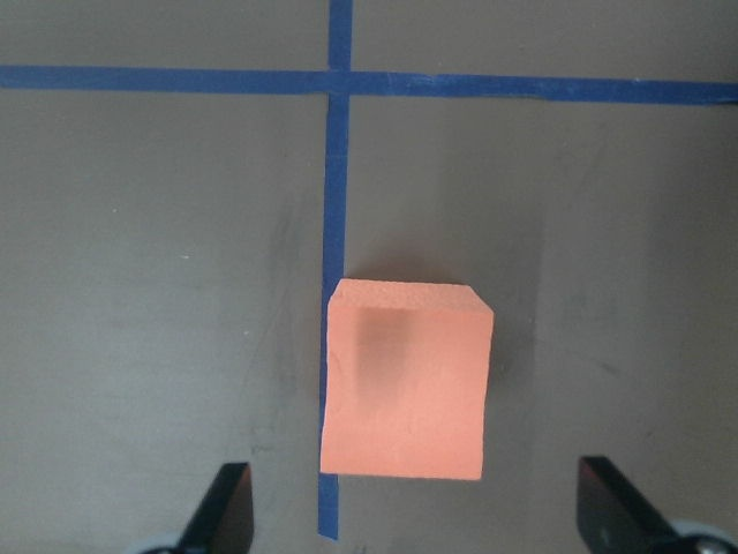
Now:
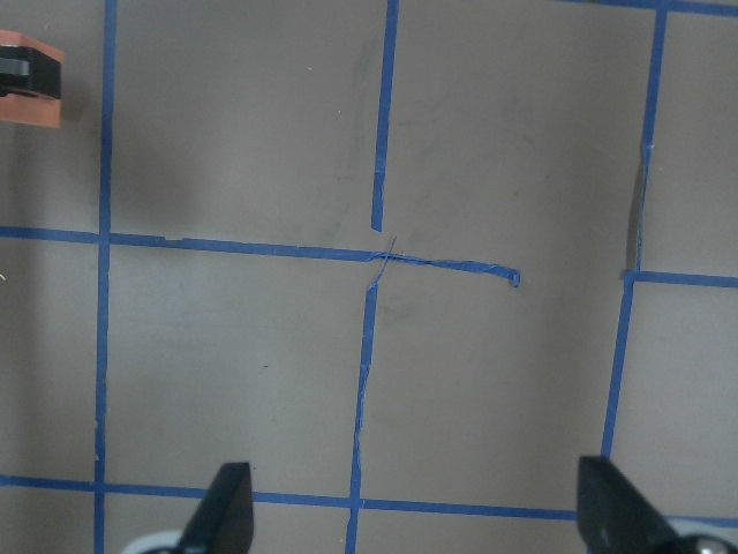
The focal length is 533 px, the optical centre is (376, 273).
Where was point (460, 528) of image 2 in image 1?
out of view
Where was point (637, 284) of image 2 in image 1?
out of view
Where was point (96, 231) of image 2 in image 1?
out of view
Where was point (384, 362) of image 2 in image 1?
out of view
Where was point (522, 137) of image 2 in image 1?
[601, 363]
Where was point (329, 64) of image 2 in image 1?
[221, 243]
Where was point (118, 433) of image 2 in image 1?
out of view
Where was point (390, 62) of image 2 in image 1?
[338, 236]
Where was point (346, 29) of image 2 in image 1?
[249, 177]
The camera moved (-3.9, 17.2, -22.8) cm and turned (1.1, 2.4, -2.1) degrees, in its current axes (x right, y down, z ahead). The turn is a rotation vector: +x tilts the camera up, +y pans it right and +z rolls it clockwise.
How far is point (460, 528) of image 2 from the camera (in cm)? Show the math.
Match in image 1: out of view, so can't triangulate
Depth ≈ 52.5 cm
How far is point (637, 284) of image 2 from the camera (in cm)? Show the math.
Match in image 1: out of view, so can't triangulate
Depth ≈ 49.8 cm
